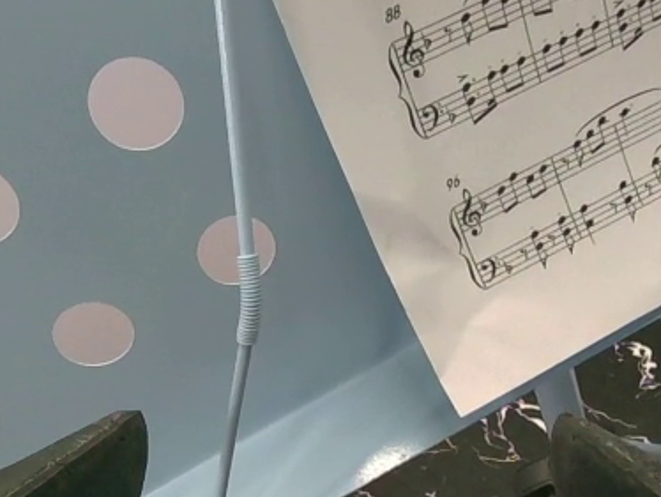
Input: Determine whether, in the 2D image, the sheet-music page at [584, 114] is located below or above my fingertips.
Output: Above.
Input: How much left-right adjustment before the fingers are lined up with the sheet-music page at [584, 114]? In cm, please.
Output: Right 6 cm.
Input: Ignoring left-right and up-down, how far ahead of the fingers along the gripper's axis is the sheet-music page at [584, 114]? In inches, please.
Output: 3 in.
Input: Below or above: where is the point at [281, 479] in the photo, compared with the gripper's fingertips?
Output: Below.
